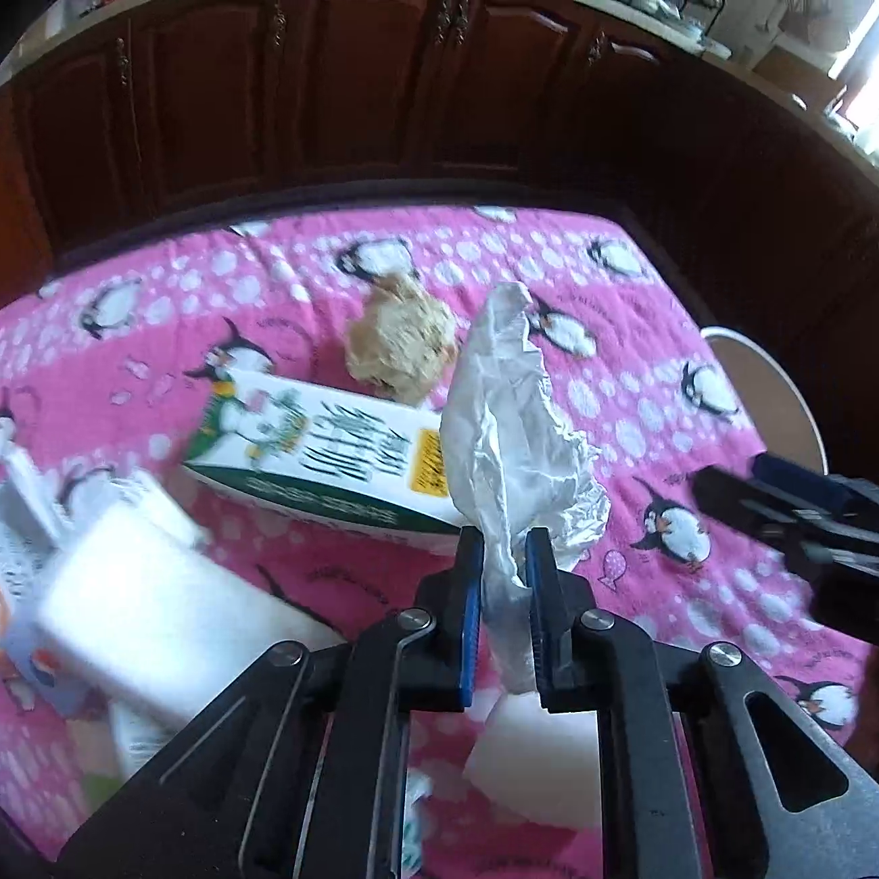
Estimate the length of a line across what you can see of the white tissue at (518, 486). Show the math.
Actual size ≈ 4.3 cm
Opposite edges: (454, 503), (592, 467)
Apparent size = √((592 − 454)² + (503 − 467)²) = 143 px
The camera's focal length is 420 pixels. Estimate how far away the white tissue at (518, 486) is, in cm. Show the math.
Distance = focal length × actual size ÷ apparent size = 420 × 4.3 ÷ 143 = 12.6 cm
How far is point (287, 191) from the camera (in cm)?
92.5
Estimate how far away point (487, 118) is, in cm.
94.8
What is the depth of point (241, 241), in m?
0.222
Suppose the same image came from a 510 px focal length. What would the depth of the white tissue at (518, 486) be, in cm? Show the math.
Distance = focal length × actual size ÷ apparent size = 510 × 4.3 ÷ 143 = 15.3 cm
